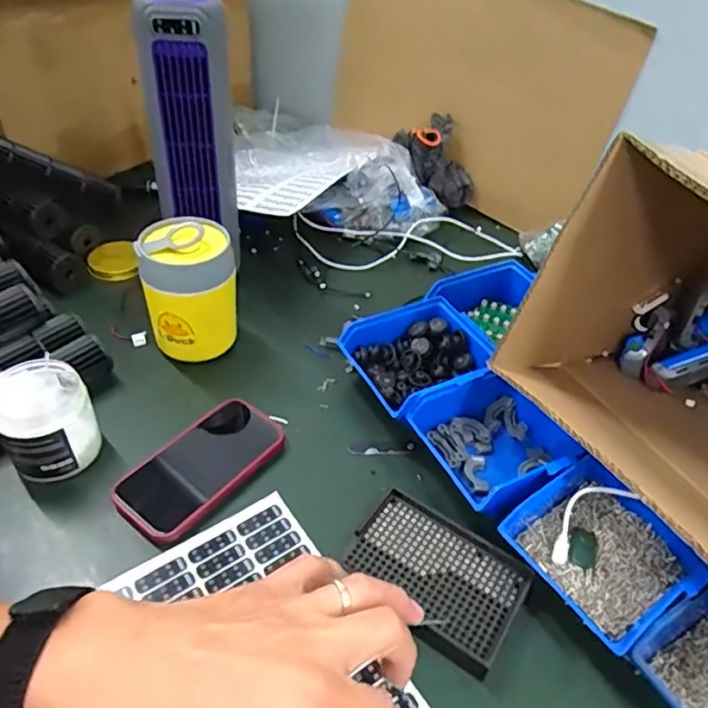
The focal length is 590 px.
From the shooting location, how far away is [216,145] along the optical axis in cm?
64.1

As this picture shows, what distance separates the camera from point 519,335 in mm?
517

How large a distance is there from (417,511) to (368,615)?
0.216 m

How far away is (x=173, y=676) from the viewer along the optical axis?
0.784 feet

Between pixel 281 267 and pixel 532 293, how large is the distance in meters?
0.389

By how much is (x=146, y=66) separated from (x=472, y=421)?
0.495 m

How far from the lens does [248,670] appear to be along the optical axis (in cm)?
24.7

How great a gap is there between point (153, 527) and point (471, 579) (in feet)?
0.860

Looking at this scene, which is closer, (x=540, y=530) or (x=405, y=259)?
(x=540, y=530)

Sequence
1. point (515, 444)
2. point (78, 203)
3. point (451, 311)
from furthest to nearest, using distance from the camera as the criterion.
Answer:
point (78, 203) > point (451, 311) > point (515, 444)

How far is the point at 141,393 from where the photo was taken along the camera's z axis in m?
0.623

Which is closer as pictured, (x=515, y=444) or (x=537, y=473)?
(x=537, y=473)

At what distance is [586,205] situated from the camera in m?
0.454

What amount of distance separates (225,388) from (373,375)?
0.515ft

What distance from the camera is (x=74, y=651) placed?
24.5 cm

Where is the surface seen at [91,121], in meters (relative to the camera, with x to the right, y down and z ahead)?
(-0.419, -0.372, 0.937)

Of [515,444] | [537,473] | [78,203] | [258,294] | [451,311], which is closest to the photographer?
[537,473]

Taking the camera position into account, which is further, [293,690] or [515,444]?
[515,444]

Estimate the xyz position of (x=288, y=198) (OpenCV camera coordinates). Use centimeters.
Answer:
(-8.4, -20.1, 75.7)

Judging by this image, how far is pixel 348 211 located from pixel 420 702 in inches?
24.53

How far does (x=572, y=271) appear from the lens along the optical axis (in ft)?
1.664

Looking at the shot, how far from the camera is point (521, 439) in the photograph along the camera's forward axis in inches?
22.85

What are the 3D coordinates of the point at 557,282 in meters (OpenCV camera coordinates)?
(0.175, -0.061, 0.504)
